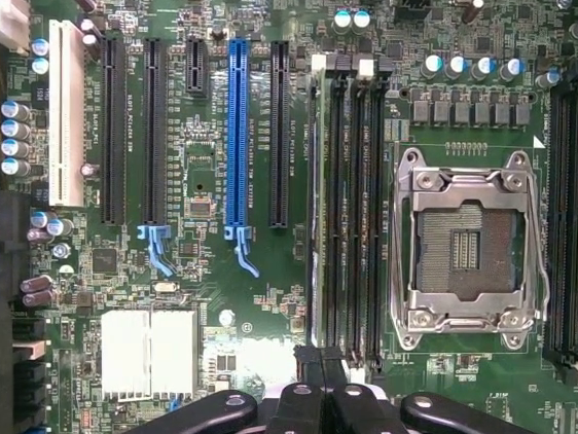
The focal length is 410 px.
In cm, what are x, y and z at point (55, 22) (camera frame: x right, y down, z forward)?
(-10.7, -8.9, 19.1)

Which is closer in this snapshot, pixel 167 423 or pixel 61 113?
pixel 167 423

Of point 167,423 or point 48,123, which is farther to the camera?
point 48,123

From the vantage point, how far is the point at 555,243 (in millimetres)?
201

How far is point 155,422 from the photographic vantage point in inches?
3.47

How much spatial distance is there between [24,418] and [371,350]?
0.562 ft

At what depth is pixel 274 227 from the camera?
20.3cm

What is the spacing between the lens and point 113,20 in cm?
20.5

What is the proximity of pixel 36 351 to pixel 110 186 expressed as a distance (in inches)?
3.50

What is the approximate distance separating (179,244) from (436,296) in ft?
0.431

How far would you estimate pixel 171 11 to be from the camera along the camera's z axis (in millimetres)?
207

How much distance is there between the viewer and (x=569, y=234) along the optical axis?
0.202 meters

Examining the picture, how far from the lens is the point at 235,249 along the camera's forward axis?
0.190m

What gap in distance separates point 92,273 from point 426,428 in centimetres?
17.4

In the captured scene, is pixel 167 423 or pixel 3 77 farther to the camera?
pixel 3 77

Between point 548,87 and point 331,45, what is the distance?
11.4 centimetres

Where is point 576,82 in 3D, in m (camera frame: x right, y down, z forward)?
(0.139, -0.065, 0.192)

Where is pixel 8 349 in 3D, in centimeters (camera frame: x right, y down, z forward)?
(-12.3, 5.8, 17.8)

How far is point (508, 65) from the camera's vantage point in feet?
0.649

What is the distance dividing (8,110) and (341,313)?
0.617 ft

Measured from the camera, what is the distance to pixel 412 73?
0.206 metres
